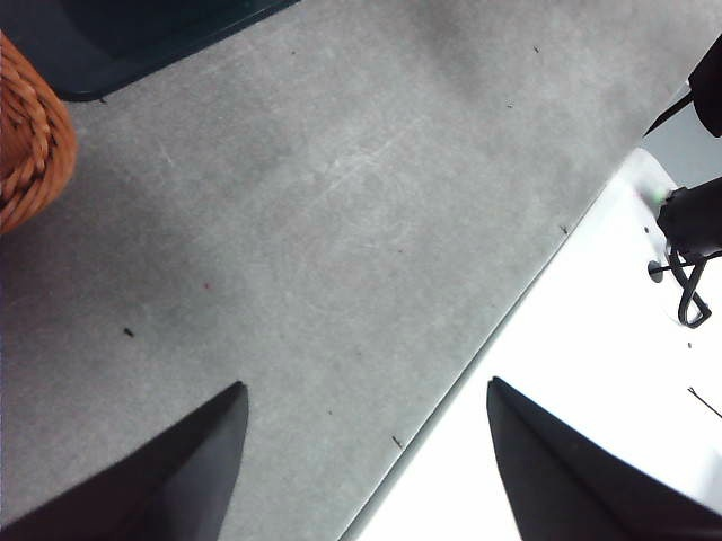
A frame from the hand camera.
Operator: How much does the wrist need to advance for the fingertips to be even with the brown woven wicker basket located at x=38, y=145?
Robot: 94 mm
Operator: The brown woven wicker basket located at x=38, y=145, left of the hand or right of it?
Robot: Left
